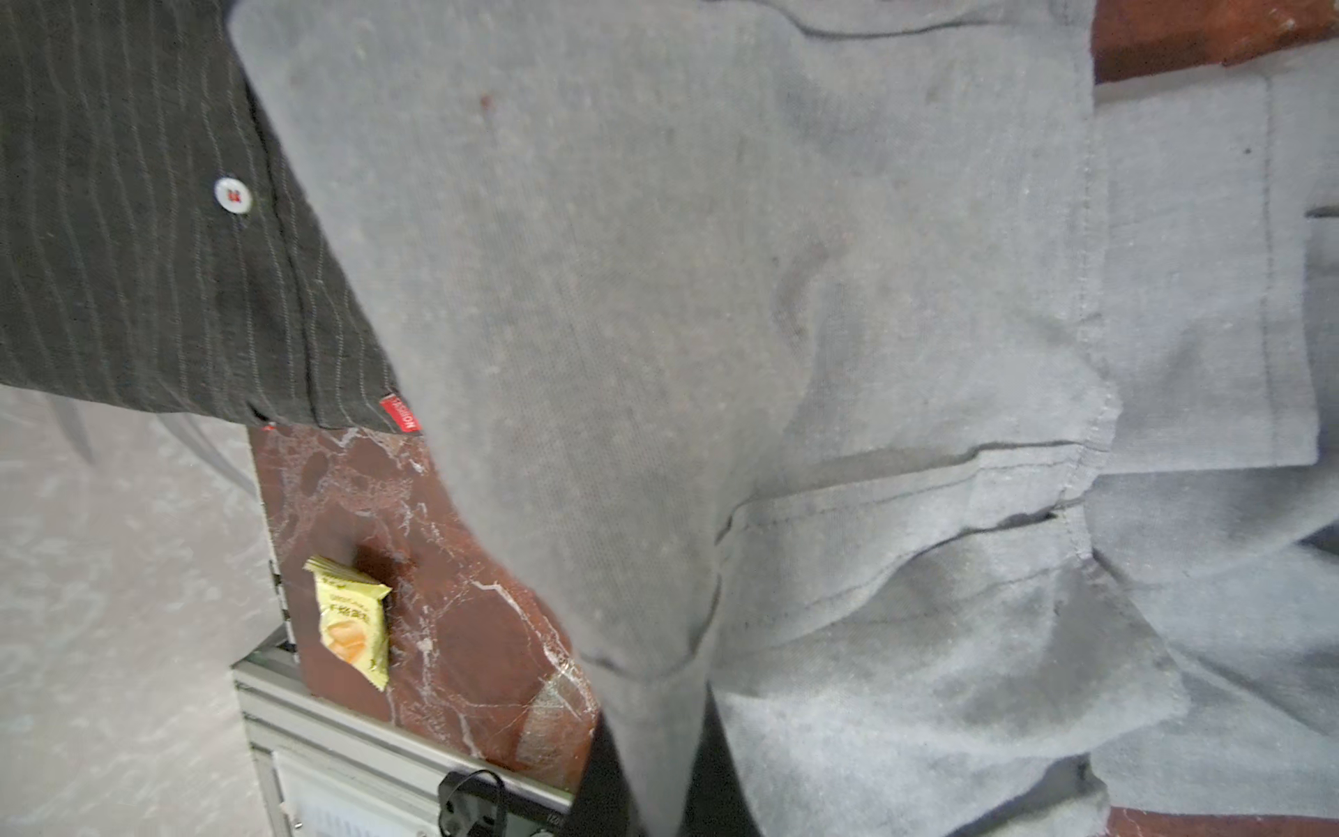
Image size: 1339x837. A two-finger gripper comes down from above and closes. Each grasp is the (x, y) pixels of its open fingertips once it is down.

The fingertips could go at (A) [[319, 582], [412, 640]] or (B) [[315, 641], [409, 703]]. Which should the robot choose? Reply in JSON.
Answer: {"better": "A", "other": "slips"}

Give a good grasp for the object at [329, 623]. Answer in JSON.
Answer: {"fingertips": [[313, 543], [415, 600]]}

